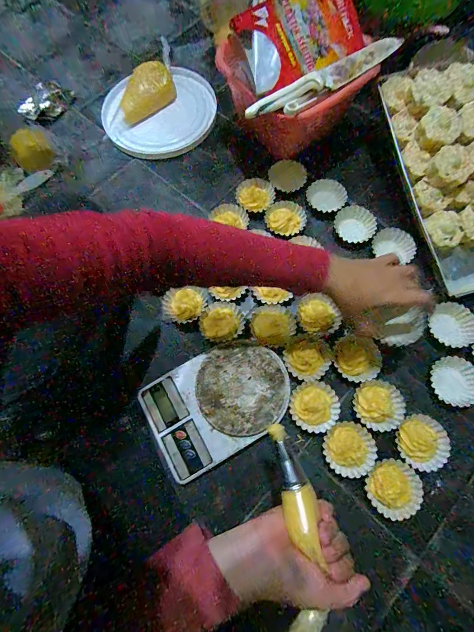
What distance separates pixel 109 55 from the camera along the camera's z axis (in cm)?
65.9

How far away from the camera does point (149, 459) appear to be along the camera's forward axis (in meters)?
0.442

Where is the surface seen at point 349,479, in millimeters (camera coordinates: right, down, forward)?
(159, 232, 428)

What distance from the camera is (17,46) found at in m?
0.615

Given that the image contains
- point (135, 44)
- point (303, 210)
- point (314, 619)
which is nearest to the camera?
point (314, 619)

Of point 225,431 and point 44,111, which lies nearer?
point 225,431

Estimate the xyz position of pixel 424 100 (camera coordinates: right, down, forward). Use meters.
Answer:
(0.310, -0.357, 0.501)

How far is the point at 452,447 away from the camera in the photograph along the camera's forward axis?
1.430ft

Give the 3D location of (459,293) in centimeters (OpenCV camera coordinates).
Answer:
(36.4, -3.7, 49.5)

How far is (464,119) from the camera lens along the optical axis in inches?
19.33

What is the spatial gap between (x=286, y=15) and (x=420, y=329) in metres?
0.519

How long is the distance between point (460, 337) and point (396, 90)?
0.427 metres

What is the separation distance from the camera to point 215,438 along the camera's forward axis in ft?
1.451

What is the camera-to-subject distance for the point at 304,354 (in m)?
0.479

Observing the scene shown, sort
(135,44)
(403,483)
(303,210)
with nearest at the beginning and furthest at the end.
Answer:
(403,483) → (303,210) → (135,44)

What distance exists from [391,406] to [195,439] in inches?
11.73

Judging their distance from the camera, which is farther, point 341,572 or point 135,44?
point 135,44

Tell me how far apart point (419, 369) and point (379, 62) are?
1.619 feet

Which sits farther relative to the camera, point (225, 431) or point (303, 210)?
point (303, 210)

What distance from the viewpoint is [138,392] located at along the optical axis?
1.546ft

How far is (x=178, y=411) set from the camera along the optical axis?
46.1 cm

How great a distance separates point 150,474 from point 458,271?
590mm

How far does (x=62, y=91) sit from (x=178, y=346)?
66.9 cm
